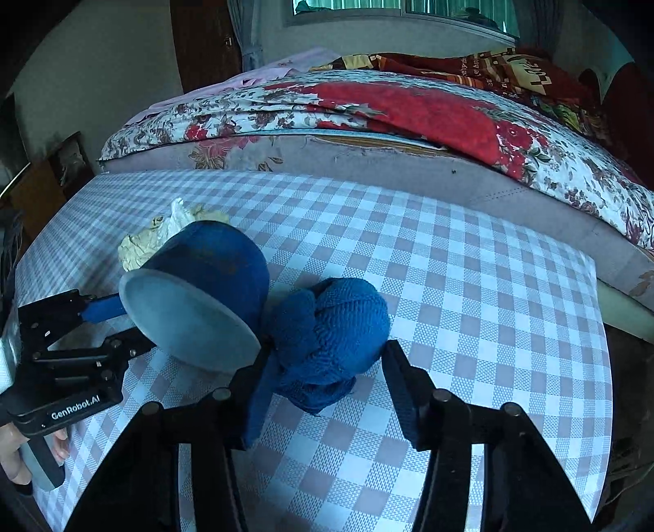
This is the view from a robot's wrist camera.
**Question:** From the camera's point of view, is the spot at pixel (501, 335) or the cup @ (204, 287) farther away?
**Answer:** The spot at pixel (501, 335)

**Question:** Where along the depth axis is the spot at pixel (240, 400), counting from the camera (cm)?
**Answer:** ~7.2 cm

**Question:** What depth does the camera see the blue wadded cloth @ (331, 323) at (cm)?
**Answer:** ~10.2 cm

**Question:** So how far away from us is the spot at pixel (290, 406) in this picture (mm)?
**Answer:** ~122 mm

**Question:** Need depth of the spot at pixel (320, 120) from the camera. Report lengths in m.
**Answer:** ~0.284 m

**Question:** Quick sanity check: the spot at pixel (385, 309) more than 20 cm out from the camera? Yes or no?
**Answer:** No

